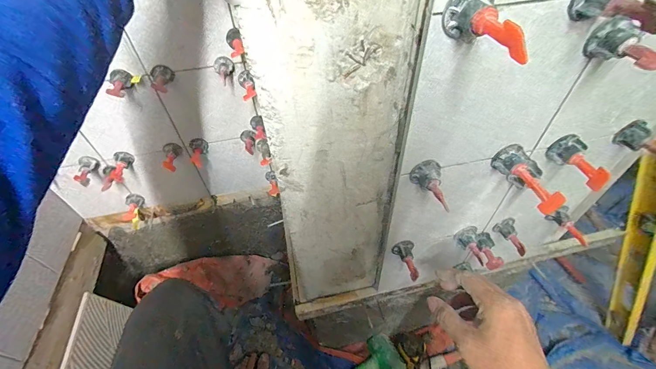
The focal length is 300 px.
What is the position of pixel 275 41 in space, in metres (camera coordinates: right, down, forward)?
(-0.036, -0.096, 0.201)

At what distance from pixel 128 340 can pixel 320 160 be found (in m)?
0.43

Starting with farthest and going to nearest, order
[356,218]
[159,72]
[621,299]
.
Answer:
[621,299] > [159,72] > [356,218]

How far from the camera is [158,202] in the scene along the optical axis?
26.93 inches

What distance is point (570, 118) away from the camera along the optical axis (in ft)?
0.97

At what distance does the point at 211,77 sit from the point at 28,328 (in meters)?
0.52

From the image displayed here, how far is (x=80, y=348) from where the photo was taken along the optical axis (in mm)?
583

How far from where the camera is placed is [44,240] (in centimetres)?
56.3

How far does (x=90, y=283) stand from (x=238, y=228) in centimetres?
35.6

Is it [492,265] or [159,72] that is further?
[159,72]

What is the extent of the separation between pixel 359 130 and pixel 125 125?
1.562 ft

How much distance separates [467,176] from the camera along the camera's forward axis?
33.2 cm

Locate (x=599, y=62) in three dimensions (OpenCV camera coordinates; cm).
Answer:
(22.5, -10.1, 24.6)

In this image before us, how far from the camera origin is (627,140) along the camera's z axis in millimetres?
330

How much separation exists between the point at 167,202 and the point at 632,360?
50.53 inches

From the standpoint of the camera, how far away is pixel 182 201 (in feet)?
2.29

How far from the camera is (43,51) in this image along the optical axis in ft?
0.70

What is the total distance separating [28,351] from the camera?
49.5 cm

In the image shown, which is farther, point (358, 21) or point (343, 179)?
point (343, 179)

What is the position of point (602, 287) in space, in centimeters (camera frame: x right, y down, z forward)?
(77.7, 29.1, 84.2)

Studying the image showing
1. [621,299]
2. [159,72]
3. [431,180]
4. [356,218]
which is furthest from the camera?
[621,299]

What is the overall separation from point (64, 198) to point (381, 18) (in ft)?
2.40

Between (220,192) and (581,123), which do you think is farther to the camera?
(220,192)
